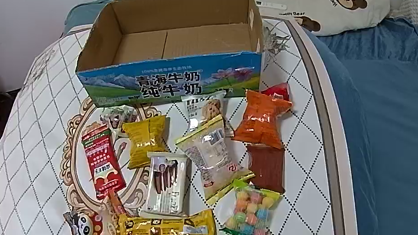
Q1. Which is further into the scene, the orange pack @ 262,118 or the blue bed @ 411,147? Format: JSON
A1. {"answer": "blue bed"}

Q2. What does the chocolate-stick pack @ 167,186 measure across, in millimetres? Format: JSON
A2. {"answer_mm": 62}

Q3. Which is farther away in this picture, the red pack @ 101,160 or the open cardboard milk box @ 176,43? Format: JSON
A3. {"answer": "open cardboard milk box"}

Q4. Tell me the distance from the viewpoint to the chocolate-stick pack @ 167,186. In millimetres, please. Format: JSON
A4. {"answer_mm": 416}

Q5. Tell me: the small yellow pack @ 145,142 or the bear pillow @ 339,3, which is nearer the camera? Format: JSON
A5. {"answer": "small yellow pack"}

